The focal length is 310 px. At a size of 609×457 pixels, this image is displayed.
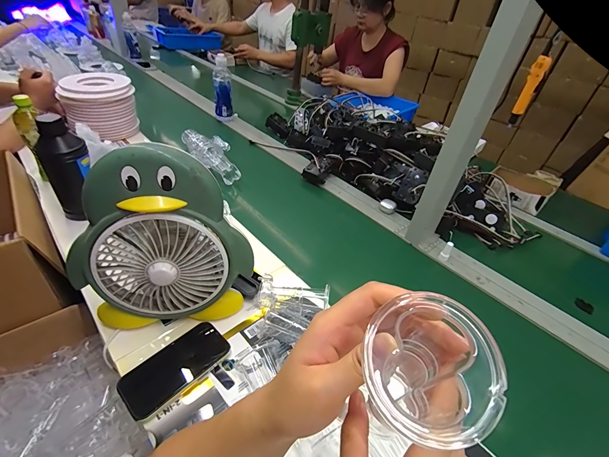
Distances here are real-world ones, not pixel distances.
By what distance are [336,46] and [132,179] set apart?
5.476 ft

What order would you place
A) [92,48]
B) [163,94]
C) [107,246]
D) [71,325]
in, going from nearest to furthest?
[107,246] < [71,325] < [163,94] < [92,48]

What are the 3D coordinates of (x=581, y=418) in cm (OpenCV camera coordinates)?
(54.3, 37.2, 60.0)

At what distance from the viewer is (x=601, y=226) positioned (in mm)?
871

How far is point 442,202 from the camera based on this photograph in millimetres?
710

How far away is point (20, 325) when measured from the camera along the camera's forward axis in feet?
2.01

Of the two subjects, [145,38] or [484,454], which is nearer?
[484,454]

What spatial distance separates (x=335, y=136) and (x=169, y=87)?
95.3 cm

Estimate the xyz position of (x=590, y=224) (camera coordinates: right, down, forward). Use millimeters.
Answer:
(827, -10, 885)

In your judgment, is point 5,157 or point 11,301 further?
point 5,157

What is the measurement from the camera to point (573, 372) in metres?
0.64

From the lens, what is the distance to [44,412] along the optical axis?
515 millimetres

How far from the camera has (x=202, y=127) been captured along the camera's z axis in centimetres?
138.8

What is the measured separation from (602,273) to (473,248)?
39.1 centimetres

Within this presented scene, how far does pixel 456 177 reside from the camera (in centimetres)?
66.8

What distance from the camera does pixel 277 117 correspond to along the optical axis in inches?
46.80

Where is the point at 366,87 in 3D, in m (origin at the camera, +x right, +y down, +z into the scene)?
(0.301, -0.683, 1.477)

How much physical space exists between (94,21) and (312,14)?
1766 mm

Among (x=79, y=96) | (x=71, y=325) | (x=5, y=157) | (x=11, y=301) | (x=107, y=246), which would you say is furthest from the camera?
(x=79, y=96)

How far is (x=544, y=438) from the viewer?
625mm

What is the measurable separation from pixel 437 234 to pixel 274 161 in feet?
1.88

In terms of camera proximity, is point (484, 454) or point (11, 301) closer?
point (484, 454)

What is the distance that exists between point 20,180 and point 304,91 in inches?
45.20
